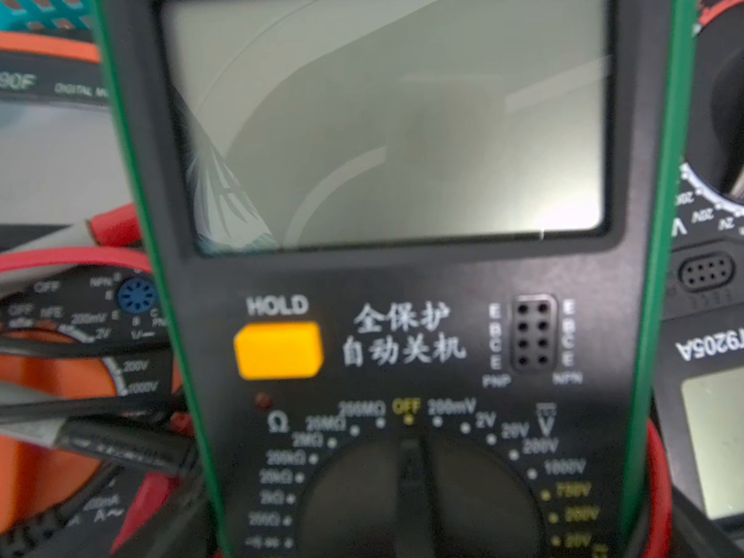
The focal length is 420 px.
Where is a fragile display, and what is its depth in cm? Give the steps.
Location: (383, 100)
Opposite edges: (186, 122), (607, 93)
Apparent span = √((607 − 186)² + (122 − 93)²) = 422 px
Physical span ≈ 5.7 cm
Depth = focal length × physical span / apparent span = 420 × 5.7 / 422 = 5.7 cm
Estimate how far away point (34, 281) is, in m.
0.10
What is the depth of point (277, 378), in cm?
6.2
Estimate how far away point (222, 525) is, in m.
0.07
